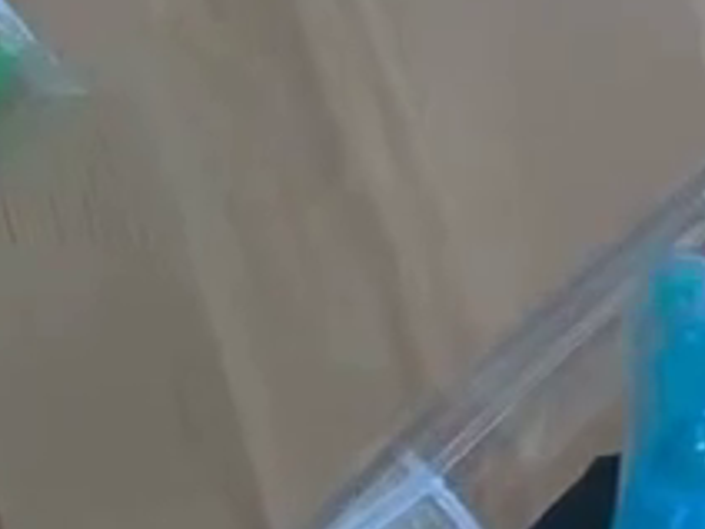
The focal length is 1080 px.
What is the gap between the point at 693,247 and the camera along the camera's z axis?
0.165 metres

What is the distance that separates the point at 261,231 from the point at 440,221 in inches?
1.15

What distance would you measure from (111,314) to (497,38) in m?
0.077

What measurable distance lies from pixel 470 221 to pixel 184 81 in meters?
0.052

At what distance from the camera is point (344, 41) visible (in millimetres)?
181

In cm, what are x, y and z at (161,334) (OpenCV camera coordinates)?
(-2.9, 1.2, 18.8)

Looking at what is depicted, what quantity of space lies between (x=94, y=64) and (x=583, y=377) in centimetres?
9.4

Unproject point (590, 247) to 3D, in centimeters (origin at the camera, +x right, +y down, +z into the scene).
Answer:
(3.8, -0.3, 16.9)

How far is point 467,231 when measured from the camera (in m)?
0.175

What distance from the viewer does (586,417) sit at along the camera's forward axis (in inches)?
6.63

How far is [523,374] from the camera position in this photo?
0.172m

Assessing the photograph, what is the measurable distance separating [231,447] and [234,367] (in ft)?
0.043

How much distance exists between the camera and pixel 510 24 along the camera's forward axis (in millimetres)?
174

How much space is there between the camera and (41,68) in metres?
0.193

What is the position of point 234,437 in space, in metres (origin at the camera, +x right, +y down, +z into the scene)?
(-0.018, 0.028, 0.185)

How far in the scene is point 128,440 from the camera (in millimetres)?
189

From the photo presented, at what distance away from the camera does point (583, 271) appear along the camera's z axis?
6.67 inches
